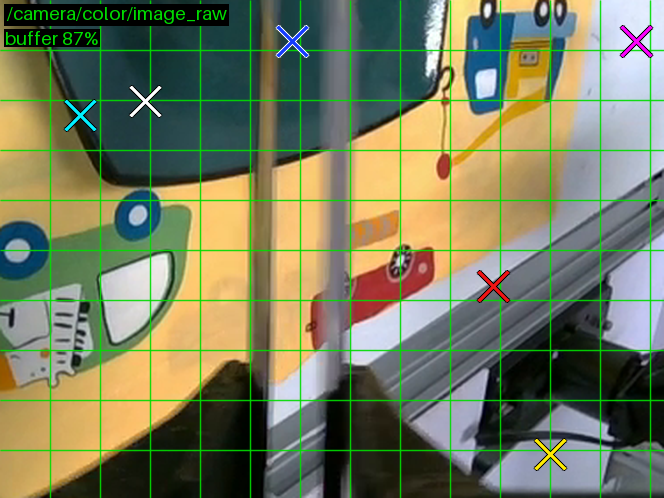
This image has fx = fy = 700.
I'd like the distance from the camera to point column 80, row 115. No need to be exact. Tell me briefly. Its depth is about 19 centimeters.
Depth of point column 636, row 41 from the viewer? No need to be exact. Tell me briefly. About 52 centimeters.
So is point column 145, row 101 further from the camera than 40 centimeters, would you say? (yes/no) No.
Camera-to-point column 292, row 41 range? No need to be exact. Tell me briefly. Maybe 24 centimeters.
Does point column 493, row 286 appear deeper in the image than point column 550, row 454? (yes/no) No.
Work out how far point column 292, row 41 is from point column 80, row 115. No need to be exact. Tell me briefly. About 8 centimeters, straight-line.
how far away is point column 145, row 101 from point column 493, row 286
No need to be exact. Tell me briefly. approx 32 centimeters
